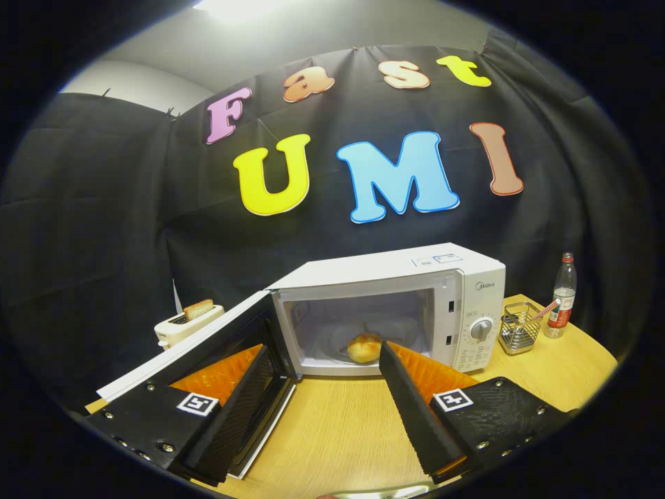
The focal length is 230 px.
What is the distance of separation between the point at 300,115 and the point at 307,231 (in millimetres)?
519

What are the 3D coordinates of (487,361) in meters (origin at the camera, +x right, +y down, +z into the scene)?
(0.281, 0.224, 0.286)

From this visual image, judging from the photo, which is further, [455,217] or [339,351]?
[455,217]

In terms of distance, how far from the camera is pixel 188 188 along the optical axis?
820mm

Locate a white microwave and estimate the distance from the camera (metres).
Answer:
[401,285], 0.304 metres

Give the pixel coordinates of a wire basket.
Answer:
[518,333]

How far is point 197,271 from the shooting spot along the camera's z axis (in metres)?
0.827

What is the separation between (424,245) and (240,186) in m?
0.692

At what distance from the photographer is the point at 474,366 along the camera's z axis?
0.963 feet

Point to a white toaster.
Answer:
[186, 324]

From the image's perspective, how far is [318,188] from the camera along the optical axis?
2.359 ft

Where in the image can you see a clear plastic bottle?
(562,294)

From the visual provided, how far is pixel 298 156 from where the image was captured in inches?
28.60

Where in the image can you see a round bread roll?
(364, 347)

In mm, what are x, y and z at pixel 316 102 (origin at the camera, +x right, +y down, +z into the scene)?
(-52, -648, 693)

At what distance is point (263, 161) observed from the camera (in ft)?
2.488

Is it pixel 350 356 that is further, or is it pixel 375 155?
pixel 375 155

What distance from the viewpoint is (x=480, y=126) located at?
1.746 ft

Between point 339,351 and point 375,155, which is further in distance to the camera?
point 375,155

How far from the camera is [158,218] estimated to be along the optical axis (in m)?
0.800

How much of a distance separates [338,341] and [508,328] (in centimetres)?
40.0

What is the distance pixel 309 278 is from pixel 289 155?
22.45 inches

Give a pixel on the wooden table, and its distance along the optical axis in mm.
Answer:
(346,423), 257 mm
